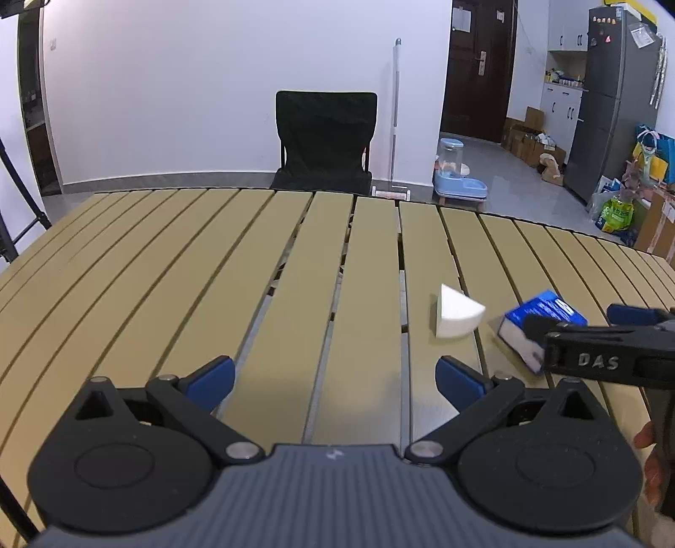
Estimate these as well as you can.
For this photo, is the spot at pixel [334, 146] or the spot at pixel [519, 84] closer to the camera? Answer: the spot at pixel [334, 146]
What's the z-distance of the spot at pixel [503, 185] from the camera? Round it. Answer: 211 centimeters
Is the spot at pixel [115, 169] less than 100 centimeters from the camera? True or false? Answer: false
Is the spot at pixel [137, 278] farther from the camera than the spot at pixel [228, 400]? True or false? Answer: true
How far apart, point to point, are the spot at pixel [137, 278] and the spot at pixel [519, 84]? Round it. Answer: 422 centimeters
